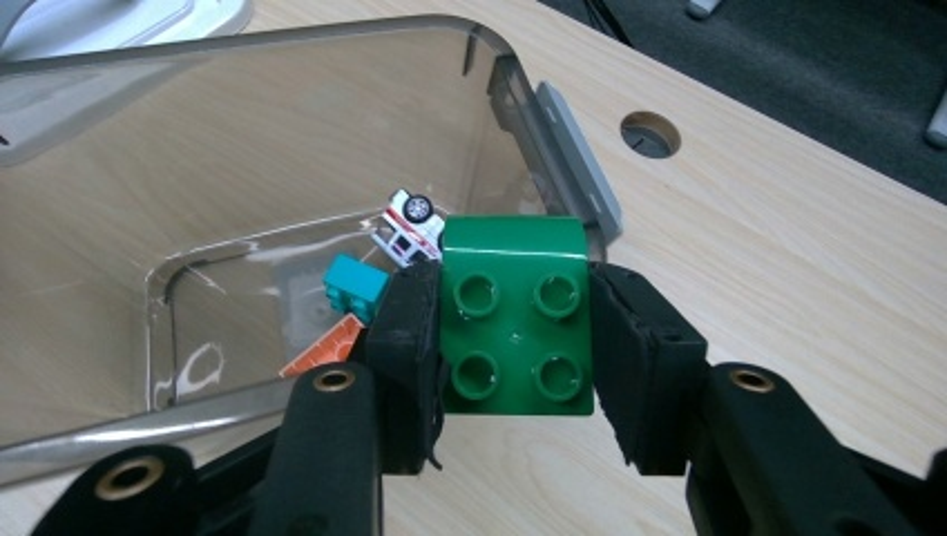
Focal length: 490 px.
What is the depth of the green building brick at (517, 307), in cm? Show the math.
Real size ≈ 4.4 cm
Edges: (517, 217), (517, 414)
Size in the image = 414 − 217 = 197 px
Depth = focal length × real size ÷ size in the image = 490 × 4.4 ÷ 197 = 10.9 cm
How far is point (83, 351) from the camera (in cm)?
27.1
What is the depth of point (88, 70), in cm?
19.9
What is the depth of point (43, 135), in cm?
20.9
